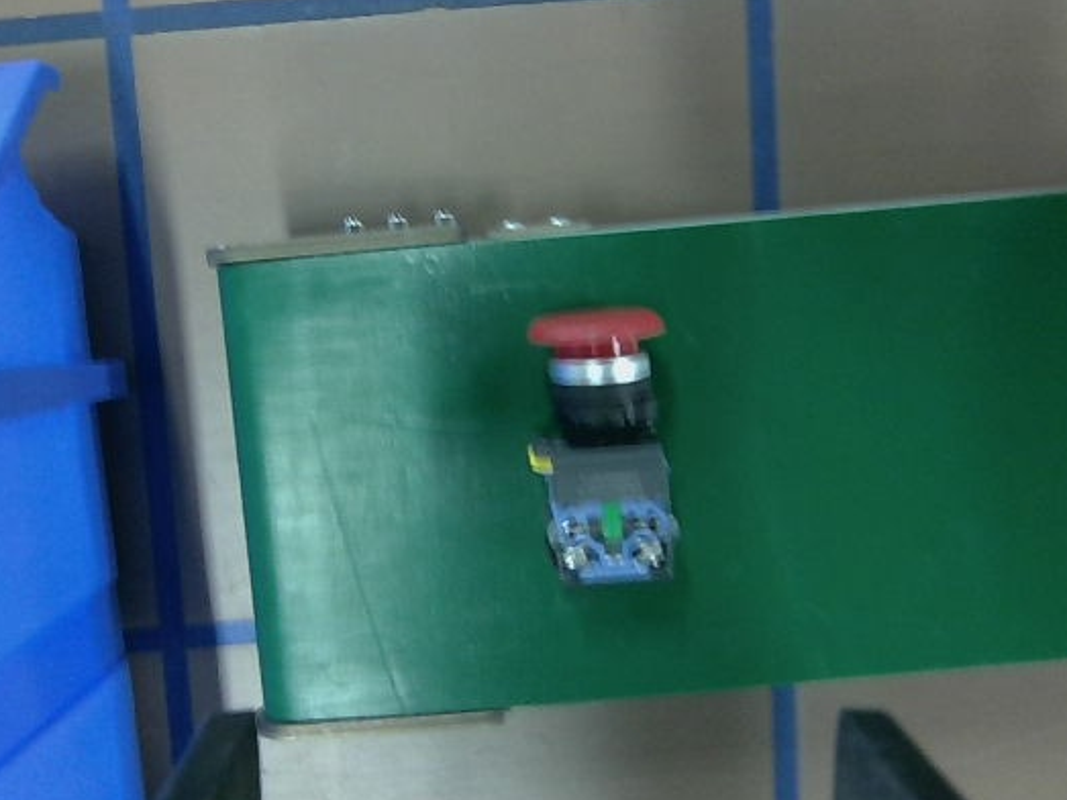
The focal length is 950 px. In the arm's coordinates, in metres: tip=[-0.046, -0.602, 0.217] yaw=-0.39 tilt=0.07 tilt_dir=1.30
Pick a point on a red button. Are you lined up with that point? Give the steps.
Red button: at (606, 333)
Spot straight below the gripper: (529, 551)
Gap right in the picture ~ 0.025 m
Gap up in the picture ~ 0.069 m
Picture right, in the arm's axes = (cos(yaw), sin(yaw)) = (cos(-0.39), sin(-0.39)) = (0.925, -0.380)
Picture up, in the arm's axes = (-sin(yaw), cos(yaw)) = (0.380, 0.925)
Move = gap right * picture right + gap up * picture up = 0.025 * (0.925, -0.380) + 0.069 * (0.380, 0.925) = (0.049, 0.054) m
Target = tip + move = (-0.046, -0.602) + (0.049, 0.054) = (0.003, -0.548) m
Length of the move = sqrt(0.049**2 + 0.054**2) = 0.073 m
Lined up (within 0.02 m)? 0.073 >= 0.02, so no
